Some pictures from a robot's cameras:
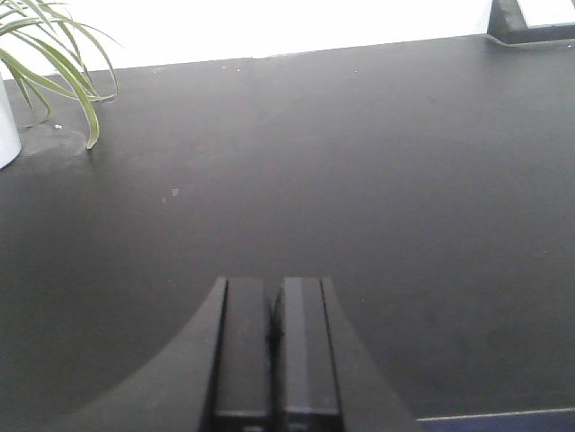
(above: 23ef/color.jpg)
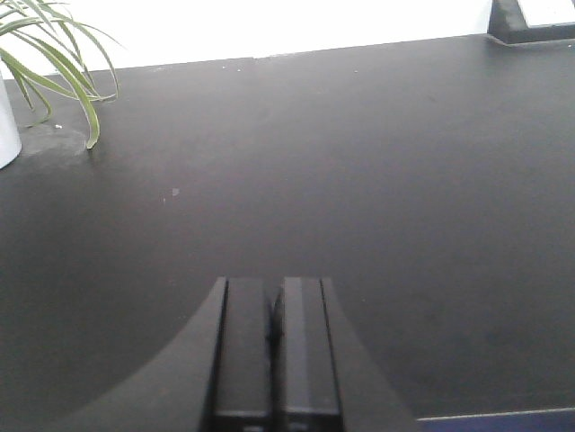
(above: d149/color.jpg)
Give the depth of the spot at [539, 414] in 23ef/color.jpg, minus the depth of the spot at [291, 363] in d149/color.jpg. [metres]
0.147 m.
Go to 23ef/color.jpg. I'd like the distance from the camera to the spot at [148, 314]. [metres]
About 0.311 m.
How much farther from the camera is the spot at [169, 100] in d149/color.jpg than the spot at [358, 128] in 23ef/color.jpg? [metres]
0.152 m.
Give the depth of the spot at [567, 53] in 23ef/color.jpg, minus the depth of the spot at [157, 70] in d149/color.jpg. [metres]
-0.149 m.
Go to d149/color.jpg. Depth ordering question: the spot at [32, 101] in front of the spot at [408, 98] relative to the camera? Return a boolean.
False
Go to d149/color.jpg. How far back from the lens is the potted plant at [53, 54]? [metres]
About 0.550 m.
